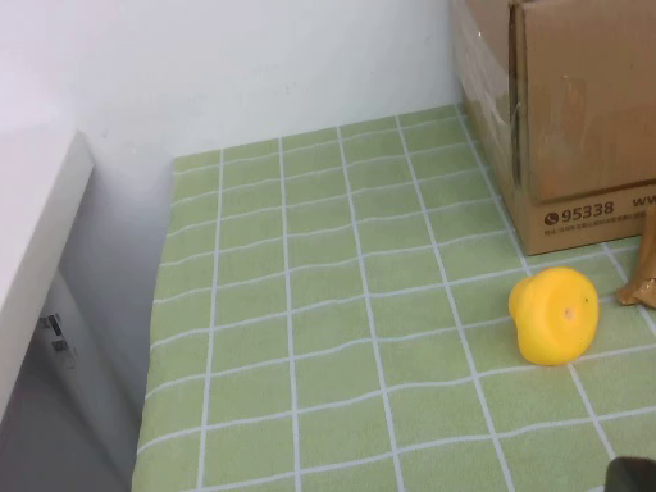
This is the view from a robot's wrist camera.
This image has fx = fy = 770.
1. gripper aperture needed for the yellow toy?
Approximately 4.4 centimetres.
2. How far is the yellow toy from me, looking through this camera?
Approximately 38.2 centimetres.
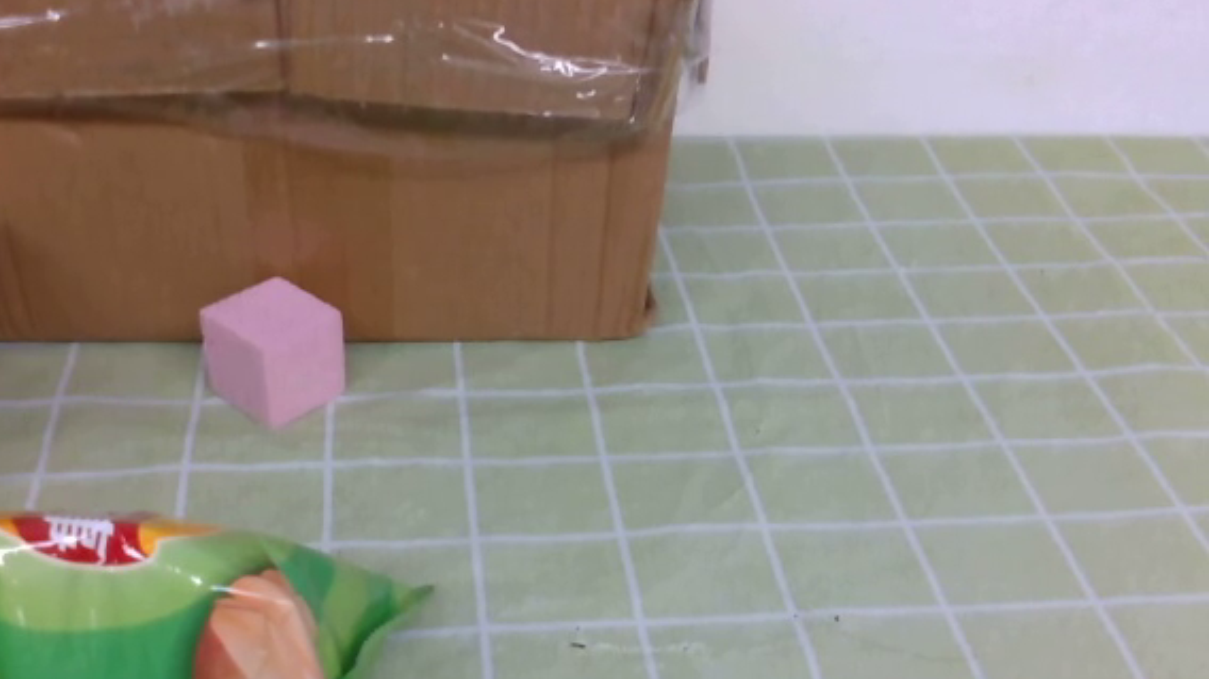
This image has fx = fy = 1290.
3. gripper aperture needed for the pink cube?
Approximately 5.5 centimetres.
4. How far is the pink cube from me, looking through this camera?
Approximately 45.1 centimetres.
